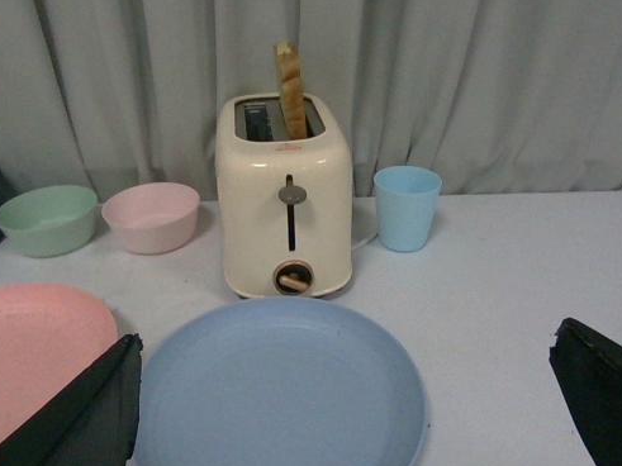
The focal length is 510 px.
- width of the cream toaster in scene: 125 mm.
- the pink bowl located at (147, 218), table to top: 44 mm.
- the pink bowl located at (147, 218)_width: 111 mm.
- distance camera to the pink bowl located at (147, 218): 666 mm.
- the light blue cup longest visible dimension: 104 mm.
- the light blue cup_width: 65 mm.
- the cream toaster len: 183 mm.
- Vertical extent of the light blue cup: 83 mm.
